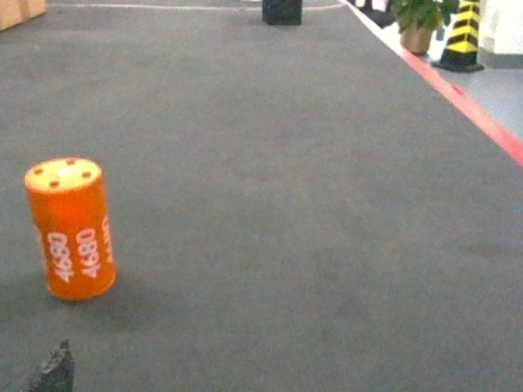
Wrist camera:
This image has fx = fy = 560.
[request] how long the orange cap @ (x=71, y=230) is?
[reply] 9.2 cm
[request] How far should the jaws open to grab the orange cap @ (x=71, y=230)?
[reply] 4.3 cm
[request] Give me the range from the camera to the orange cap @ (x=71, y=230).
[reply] 33.3 cm
